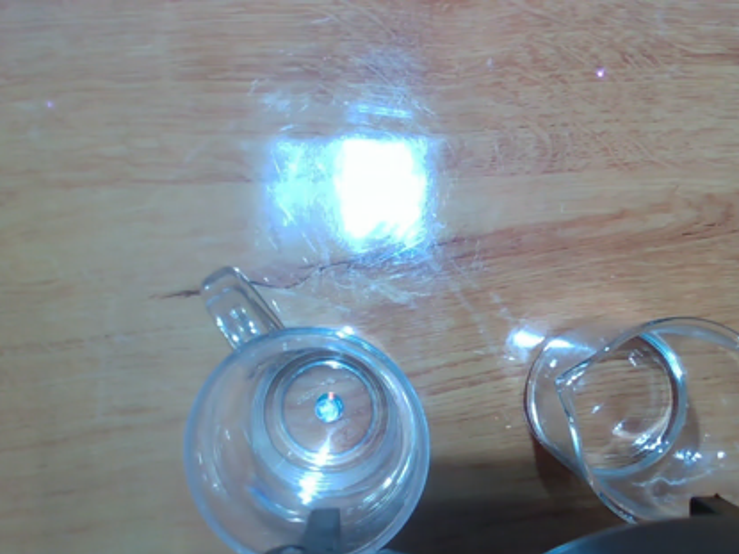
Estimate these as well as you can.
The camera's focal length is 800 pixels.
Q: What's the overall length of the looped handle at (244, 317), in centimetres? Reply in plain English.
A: Roughly 4.1 centimetres at its longest.
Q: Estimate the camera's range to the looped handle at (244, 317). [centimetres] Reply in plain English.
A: Maybe 42.5 centimetres.
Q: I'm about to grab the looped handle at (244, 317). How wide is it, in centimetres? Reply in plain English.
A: Around 2.7 centimetres, I'd say.
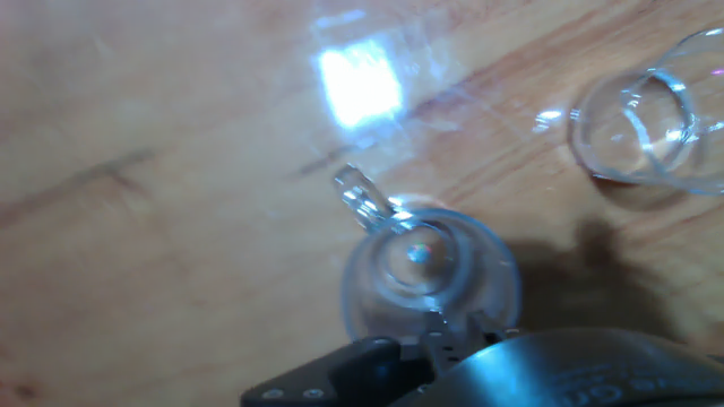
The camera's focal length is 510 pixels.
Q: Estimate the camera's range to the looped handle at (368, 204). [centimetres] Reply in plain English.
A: Maybe 38.9 centimetres.
